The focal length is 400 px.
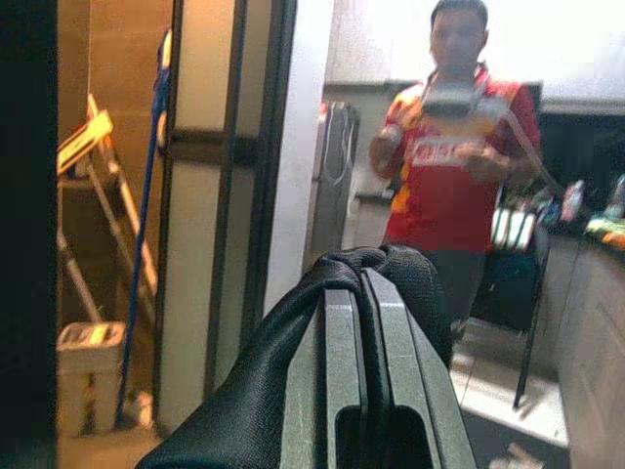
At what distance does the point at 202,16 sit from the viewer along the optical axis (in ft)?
3.41

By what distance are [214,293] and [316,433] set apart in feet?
3.25

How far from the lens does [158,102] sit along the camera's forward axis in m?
1.19

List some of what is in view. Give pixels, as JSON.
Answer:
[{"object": "person", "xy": [450, 187]}]

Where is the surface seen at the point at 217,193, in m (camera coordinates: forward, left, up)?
(0.995, 0.250, 0.091)

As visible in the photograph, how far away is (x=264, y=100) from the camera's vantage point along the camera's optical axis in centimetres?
104.0

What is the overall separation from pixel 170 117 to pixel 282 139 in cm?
32.6

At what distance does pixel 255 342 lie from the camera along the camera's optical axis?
0.09 metres

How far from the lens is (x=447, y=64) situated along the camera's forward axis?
1.14m

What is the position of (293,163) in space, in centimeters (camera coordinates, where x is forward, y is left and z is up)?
(117.2, 6.5, 19.8)

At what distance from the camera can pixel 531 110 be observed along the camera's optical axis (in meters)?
1.11

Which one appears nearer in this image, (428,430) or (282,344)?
(428,430)

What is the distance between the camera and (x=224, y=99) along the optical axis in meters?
0.99

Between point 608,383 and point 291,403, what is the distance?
4.508 feet

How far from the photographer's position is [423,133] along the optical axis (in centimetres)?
118.3

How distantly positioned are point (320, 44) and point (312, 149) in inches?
12.75

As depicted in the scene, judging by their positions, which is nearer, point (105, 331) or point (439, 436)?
point (439, 436)

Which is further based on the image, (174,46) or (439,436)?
(174,46)
